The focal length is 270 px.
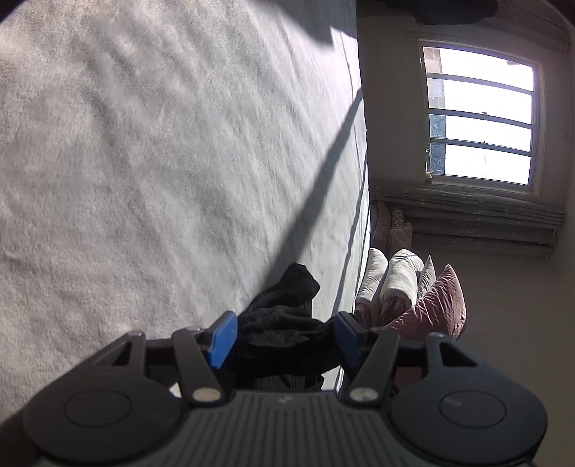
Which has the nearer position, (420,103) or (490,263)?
(420,103)

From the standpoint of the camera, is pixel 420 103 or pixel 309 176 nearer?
pixel 309 176

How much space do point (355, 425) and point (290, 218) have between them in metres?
0.26

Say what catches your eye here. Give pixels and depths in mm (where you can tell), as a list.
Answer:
- black garment (284, 309)
- white fleecy bed cover (144, 180): 109 mm
- window (478, 115)

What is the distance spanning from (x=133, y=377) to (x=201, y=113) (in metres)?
0.14

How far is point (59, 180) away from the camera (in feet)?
0.22

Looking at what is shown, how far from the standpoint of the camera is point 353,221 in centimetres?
83.5

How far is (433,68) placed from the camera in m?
1.72

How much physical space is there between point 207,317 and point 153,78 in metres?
0.14

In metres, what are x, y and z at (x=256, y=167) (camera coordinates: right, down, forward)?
(-0.023, -0.071, 0.215)

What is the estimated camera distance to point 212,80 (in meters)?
0.14

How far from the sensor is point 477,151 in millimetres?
1998

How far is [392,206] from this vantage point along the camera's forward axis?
89.86 inches

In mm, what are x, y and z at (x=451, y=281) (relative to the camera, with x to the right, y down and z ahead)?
(812, 134, 1135)

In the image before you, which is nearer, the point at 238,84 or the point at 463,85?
the point at 238,84

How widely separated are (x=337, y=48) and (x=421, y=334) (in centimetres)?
105.6

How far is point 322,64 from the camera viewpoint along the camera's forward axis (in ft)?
1.31

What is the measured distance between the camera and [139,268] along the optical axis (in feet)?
0.36
